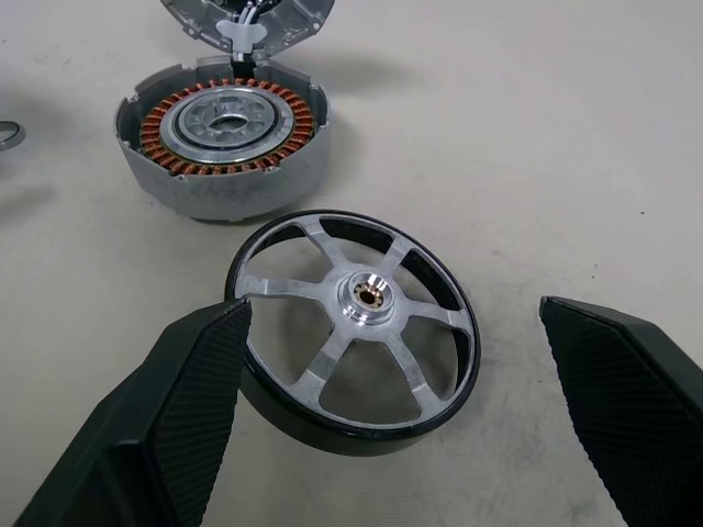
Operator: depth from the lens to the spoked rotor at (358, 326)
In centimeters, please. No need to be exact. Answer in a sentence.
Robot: The z-distance from the camera to the spoked rotor at (358, 326) is 13 centimetres.
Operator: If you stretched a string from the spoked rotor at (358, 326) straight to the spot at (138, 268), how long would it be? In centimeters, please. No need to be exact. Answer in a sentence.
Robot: The segment joining the spoked rotor at (358, 326) and the spot at (138, 268) has a length of 10 centimetres.
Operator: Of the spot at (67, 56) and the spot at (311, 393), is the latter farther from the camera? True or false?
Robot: false
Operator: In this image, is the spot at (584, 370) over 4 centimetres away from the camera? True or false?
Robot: true
